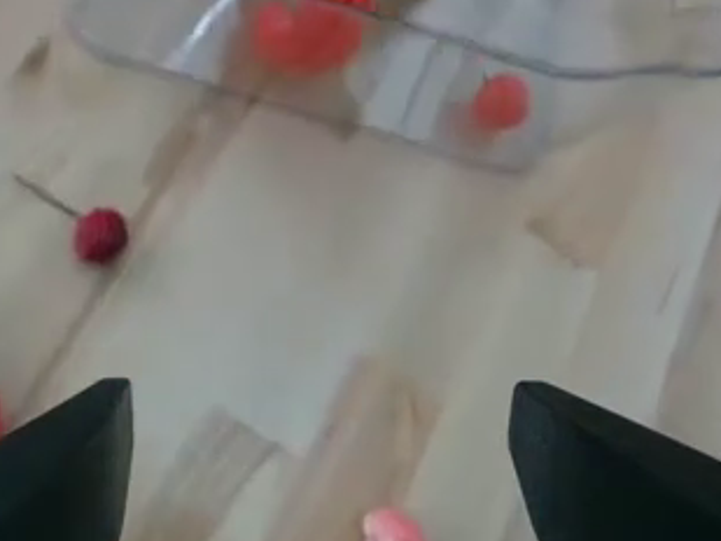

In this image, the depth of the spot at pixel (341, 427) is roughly 298 millimetres.
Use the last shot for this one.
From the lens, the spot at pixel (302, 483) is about 286 millimetres away.
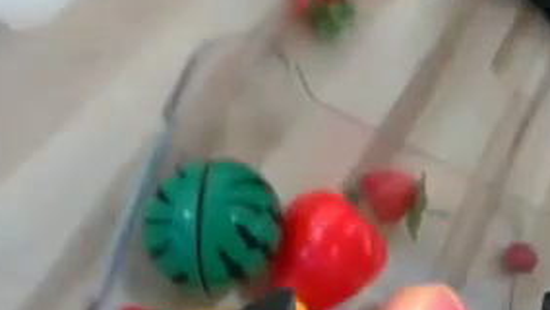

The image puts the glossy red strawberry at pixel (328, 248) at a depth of 291 millimetres.
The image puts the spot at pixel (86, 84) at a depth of 342 millimetres.
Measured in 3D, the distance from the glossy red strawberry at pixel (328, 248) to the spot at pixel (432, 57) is 217 millimetres.
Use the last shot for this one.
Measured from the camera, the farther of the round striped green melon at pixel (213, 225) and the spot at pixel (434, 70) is the spot at pixel (434, 70).
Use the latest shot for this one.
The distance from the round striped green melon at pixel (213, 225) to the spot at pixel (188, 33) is 151 millimetres.
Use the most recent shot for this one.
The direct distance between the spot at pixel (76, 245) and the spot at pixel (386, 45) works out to 246 millimetres.
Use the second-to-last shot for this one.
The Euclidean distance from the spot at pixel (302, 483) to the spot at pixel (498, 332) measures 109 millimetres.
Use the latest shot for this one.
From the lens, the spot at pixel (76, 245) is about 306 millimetres away.
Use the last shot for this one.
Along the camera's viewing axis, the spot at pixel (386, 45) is 438 millimetres out.
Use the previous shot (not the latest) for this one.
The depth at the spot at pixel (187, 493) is 269 millimetres.
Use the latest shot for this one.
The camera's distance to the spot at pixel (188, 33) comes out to 379 millimetres.
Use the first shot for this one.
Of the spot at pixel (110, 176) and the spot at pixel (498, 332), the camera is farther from the spot at pixel (498, 332).
